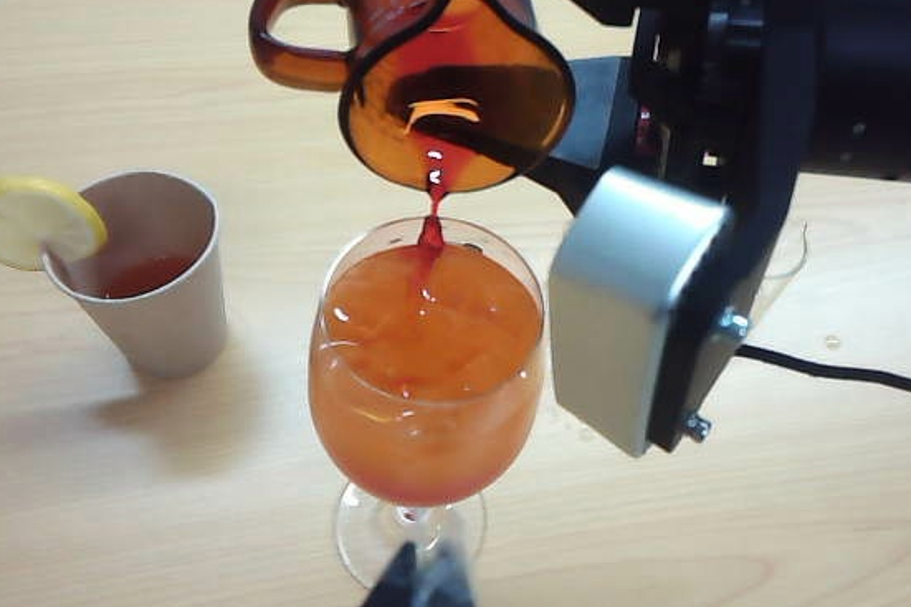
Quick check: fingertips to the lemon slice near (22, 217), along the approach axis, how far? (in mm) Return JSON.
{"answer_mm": 228}

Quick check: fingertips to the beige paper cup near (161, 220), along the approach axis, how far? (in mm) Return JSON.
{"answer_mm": 282}

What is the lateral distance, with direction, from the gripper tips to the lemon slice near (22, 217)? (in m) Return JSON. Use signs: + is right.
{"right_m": -0.196}

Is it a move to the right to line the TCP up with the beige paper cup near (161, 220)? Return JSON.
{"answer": false}

